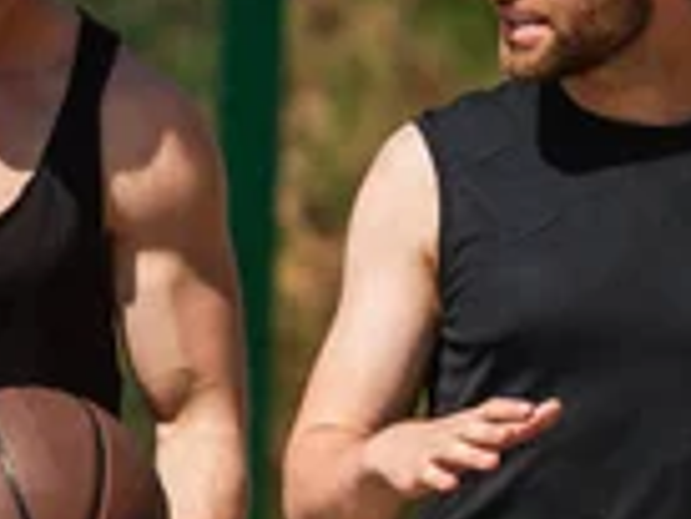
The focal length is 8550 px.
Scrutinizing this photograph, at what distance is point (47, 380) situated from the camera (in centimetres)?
1046

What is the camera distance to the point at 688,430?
1001 centimetres

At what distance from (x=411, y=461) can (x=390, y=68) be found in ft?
34.2

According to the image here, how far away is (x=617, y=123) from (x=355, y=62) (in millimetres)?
9668

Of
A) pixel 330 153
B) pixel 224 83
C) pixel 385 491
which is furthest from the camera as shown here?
pixel 330 153

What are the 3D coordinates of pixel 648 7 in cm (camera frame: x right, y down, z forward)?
(36, -30, 1011)

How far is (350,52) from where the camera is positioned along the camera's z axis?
19895 mm

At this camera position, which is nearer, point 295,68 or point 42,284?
point 42,284

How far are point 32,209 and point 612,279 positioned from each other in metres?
0.77

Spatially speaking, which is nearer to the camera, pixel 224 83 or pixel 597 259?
pixel 597 259

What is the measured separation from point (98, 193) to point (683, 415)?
2.81 feet

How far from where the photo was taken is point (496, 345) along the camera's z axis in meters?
10.0

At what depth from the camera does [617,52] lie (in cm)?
1012

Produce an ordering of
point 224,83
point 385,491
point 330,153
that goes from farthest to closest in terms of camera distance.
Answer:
point 330,153
point 224,83
point 385,491

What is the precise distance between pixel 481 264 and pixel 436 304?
0.15 metres

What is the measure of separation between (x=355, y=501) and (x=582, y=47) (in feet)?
2.06

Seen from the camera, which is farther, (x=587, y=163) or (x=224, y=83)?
(x=224, y=83)

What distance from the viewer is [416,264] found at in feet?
33.3

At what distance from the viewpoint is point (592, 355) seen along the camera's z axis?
32.9 ft

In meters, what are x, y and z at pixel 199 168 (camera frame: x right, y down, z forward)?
(-0.18, -0.11, 10.53)

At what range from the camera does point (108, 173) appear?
10441mm

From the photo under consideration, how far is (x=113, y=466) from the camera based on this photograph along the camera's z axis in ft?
31.9

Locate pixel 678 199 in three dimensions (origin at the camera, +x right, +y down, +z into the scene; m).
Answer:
(0.40, -0.07, 10.16)
